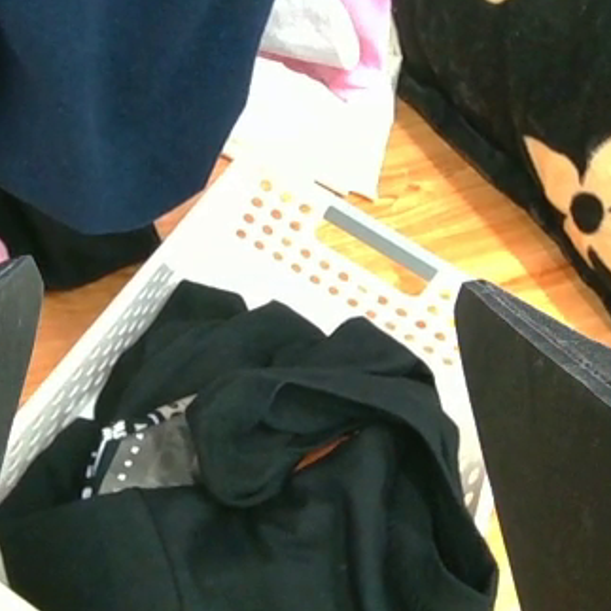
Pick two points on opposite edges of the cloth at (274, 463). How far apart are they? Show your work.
Actual size ≈ 19.7 cm
Edges: (34, 463), (456, 463)
Size in pixels = 456 − 34 = 422 px
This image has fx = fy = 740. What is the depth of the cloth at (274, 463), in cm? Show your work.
Distance from the camera = focal length × actual size / size in pixels = 740 × 19.7 / 422 = 34.5 cm
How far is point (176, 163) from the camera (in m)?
0.252
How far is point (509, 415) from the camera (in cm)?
11.8
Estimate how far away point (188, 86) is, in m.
0.225
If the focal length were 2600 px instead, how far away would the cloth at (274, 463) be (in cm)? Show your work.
Distance from the camera = focal length × actual size / size in pixels = 2600 × 19.7 / 422 = 121.4 cm
